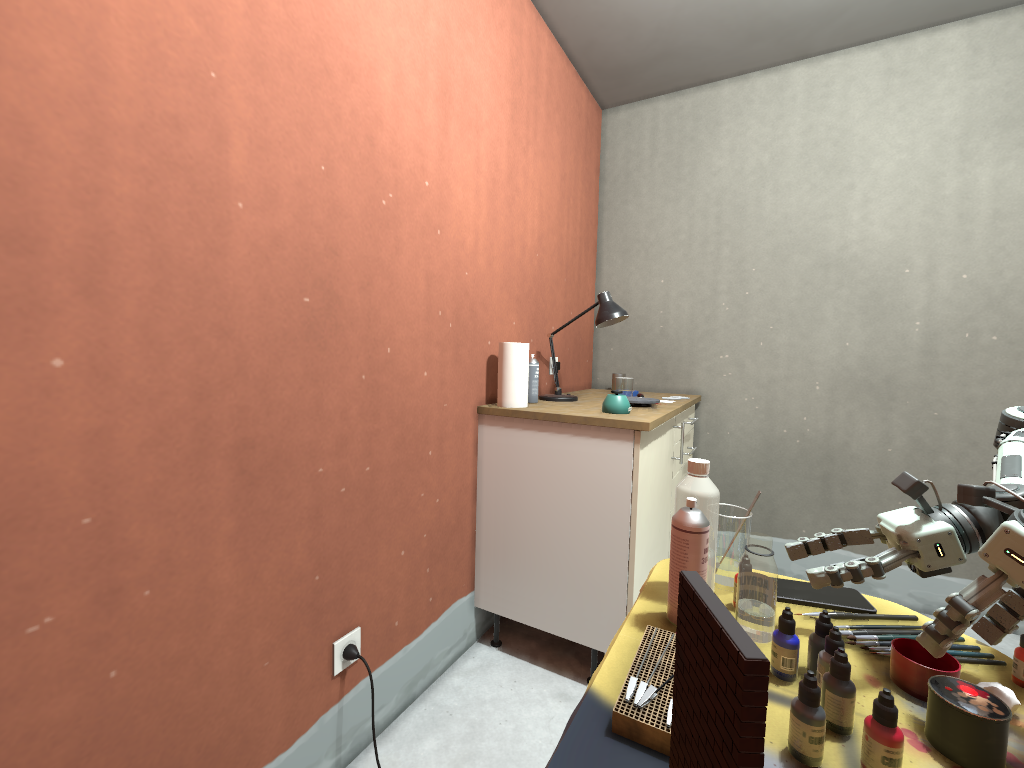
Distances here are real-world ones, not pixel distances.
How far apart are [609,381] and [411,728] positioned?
6.150 feet

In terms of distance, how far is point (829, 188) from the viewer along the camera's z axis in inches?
81.54

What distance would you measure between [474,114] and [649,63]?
3.949ft

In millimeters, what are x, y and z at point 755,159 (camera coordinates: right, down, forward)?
(1200, -1107, 2211)

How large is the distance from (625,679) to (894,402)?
2.156m

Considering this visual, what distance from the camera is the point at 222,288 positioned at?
841 mm

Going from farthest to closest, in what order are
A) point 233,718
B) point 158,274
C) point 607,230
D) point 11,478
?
point 607,230 > point 233,718 > point 158,274 > point 11,478

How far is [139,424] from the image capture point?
740 millimetres

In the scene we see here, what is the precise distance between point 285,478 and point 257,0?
0.954 m

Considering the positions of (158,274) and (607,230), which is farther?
(607,230)

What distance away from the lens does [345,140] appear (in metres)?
1.062

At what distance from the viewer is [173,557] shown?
79.4 centimetres

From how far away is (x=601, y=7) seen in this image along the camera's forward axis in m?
1.819

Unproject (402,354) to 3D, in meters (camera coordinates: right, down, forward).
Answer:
(-0.309, -0.083, 1.268)

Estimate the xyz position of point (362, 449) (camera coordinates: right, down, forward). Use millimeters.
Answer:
(-386, 169, 1159)

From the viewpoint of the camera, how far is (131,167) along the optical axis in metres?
0.713

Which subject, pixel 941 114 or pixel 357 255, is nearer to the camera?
pixel 357 255

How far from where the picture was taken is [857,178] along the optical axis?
2020mm

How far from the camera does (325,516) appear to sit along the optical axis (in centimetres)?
107.0

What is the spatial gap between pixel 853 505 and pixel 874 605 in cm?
165.9

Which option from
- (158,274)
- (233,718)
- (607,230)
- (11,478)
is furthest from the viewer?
(607,230)

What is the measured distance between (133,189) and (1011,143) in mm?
2868

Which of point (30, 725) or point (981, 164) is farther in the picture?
point (981, 164)
